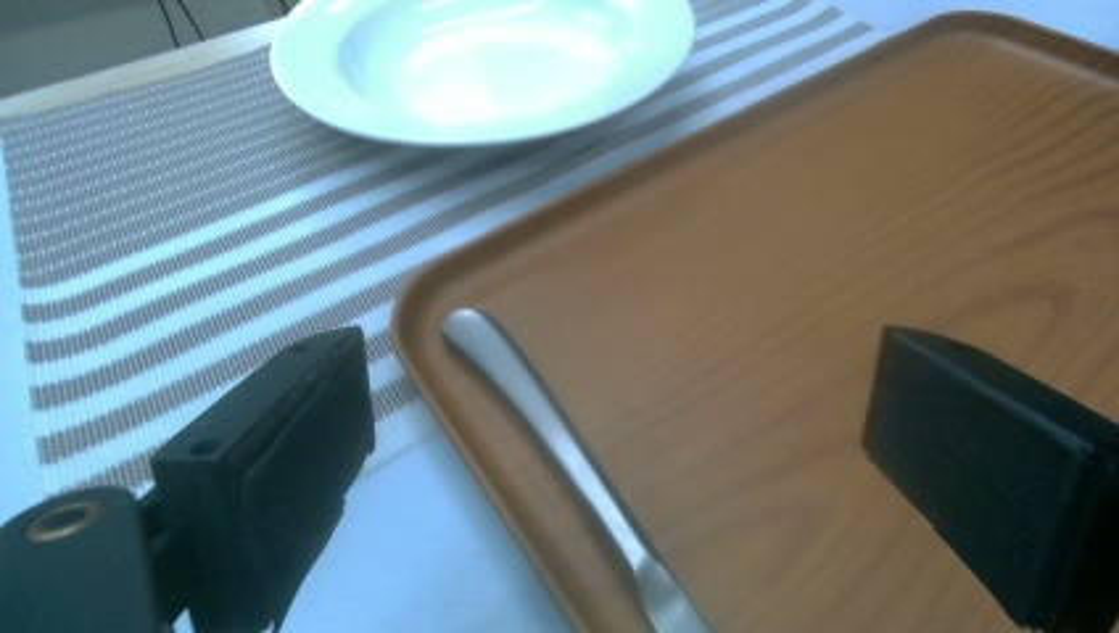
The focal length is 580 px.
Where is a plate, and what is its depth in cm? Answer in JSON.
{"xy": [436, 72], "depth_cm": 31.3}
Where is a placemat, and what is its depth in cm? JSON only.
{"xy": [223, 230], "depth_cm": 24.8}
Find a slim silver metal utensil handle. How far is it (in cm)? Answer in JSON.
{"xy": [476, 336], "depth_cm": 20.1}
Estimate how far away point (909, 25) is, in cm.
34.5
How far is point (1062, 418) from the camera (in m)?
0.06
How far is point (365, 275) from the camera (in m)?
0.23
